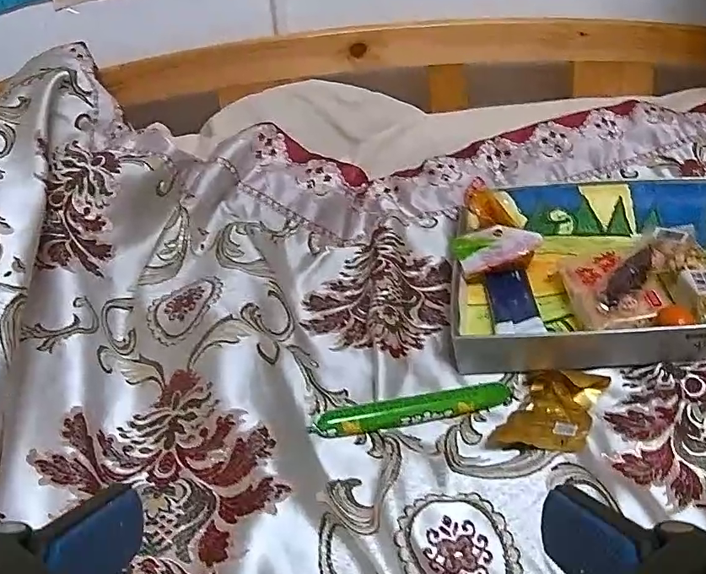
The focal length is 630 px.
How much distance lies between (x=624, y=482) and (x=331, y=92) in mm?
559

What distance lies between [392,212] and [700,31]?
514mm

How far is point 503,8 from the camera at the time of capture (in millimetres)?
763

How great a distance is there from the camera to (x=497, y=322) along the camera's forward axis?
488mm

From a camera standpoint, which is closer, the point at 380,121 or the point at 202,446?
the point at 202,446

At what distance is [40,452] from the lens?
0.32 meters

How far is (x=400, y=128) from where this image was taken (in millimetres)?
720

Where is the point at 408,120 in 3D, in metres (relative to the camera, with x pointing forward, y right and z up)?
(0.723, 0.066, 0.198)

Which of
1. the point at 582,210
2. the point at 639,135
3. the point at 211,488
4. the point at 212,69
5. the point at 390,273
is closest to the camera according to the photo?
the point at 211,488

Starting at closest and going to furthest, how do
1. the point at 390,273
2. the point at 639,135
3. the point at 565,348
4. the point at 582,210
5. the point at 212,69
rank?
the point at 565,348, the point at 390,273, the point at 582,210, the point at 639,135, the point at 212,69

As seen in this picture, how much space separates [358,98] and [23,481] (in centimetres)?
57.8

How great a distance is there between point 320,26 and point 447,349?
19.58 inches

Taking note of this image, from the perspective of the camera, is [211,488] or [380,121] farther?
[380,121]

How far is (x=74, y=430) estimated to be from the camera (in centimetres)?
34.4

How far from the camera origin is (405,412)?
411mm

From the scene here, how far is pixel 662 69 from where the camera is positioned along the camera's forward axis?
0.74 meters

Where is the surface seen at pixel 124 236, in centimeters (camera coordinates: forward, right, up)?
(57.0, -21.8, 5.0)

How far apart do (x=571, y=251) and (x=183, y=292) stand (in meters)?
0.35

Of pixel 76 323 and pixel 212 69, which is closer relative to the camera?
pixel 76 323

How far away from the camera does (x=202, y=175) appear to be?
1.941 ft

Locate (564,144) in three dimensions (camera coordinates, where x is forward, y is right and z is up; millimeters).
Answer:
(670, 239, 164)

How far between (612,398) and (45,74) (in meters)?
0.60

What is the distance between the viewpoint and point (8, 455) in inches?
11.92
